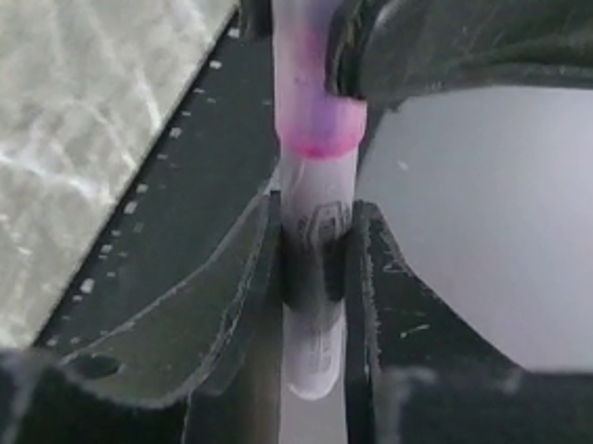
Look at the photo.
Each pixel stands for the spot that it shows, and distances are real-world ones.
| straight-line distance point (453,7) to point (70,273) | 0.291 m |
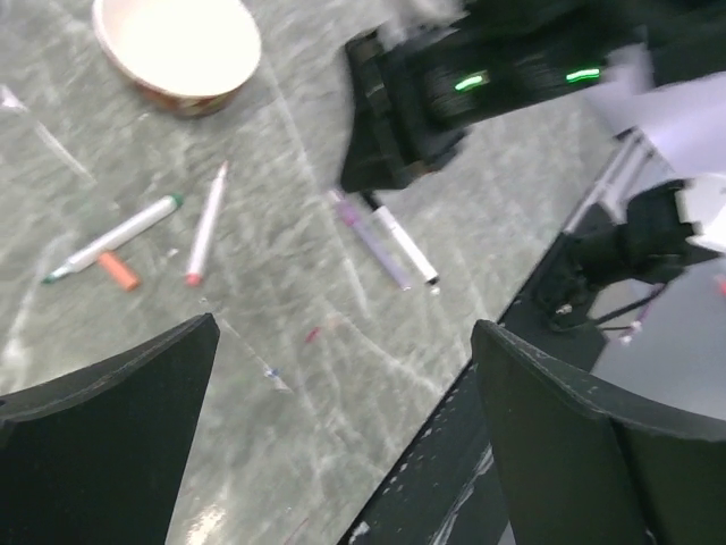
| straight-line distance point (599,65) to point (182,503) | 0.372 m |
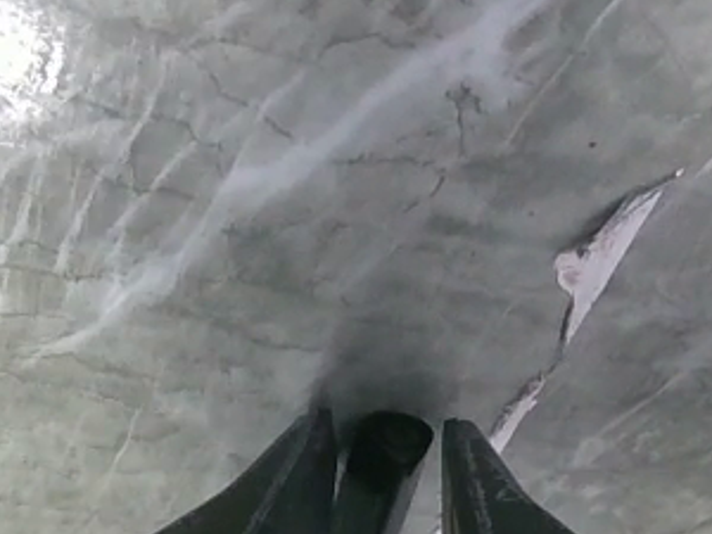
| straight-line distance point (675,497) to point (694,100) | 0.078 m |
